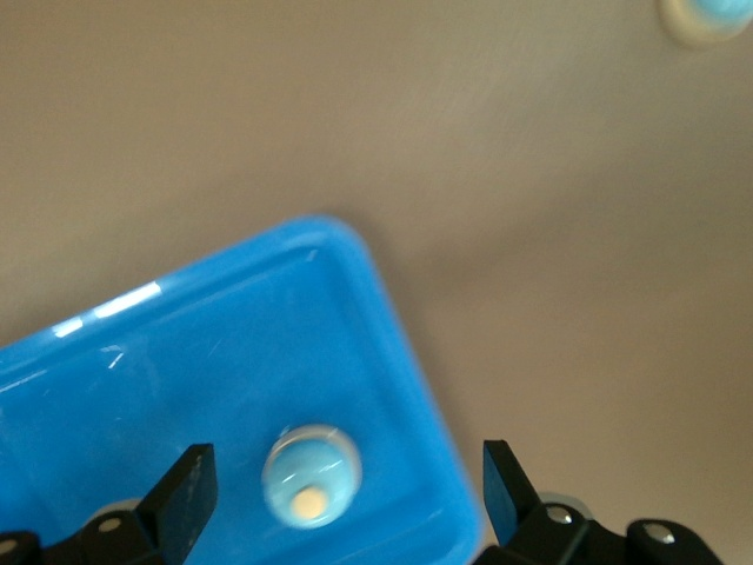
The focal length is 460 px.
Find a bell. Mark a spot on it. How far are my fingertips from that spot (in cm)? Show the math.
Where the fingertips would meet: pixel (349, 450), depth ≈ 16.4 cm
Bell: pixel (311, 476), depth ≈ 29.0 cm
Forward = object depth − fingertip depth = 29.0 − 16.4 = 12.6 cm
Right of the fingertips ≈ -3.3 cm
Down from the fingertips ≈ 6.3 cm
Total distance = √(forward² + right² + down²) = √(12.6² + (-3.3)² + 6.3²) = 14.5 cm
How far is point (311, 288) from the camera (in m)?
0.307
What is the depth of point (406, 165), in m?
0.306
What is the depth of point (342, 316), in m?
0.311
